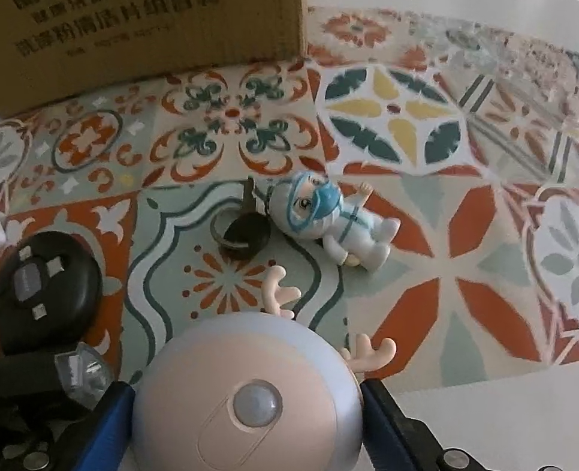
<question>Of pixel 11,155 and the round lamp at 248,419, which lies nearer to the camera? Answer in JSON.</question>
<answer>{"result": "round lamp at 248,419"}</answer>
<question>depth from camera for pixel 208,224
Use centimetres. Round it. Answer in JSON.</question>
<answer>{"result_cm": 16}</answer>
<question>What depth would a depth sensor at the camera report for pixel 30,357, in centimetres? Round it. Answer in JSON.</question>
<answer>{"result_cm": 11}</answer>
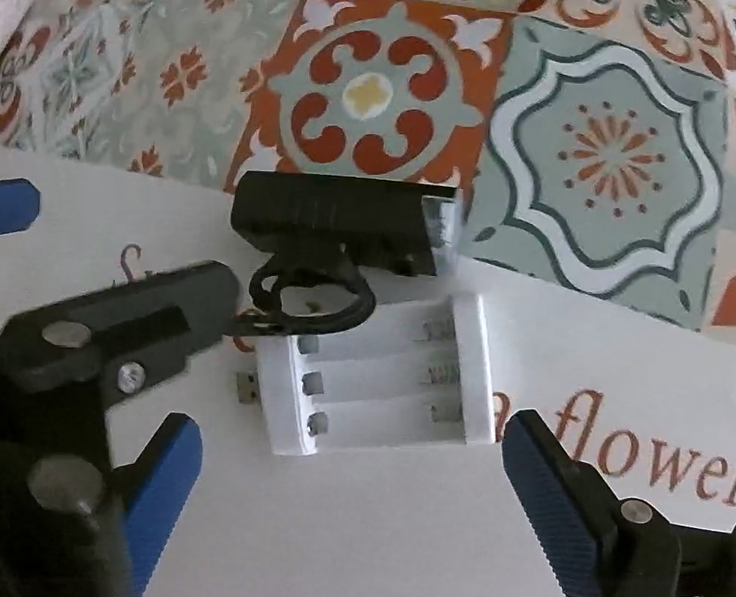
<question>depth from camera for the black bike light at 345,220
Use centimetres. Round it. Answer in JSON.</question>
<answer>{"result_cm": 13}</answer>
<question>What depth would a depth sensor at the camera report for pixel 488,499, in centimetres? Round it. Answer in JSON.</question>
<answer>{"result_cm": 15}</answer>
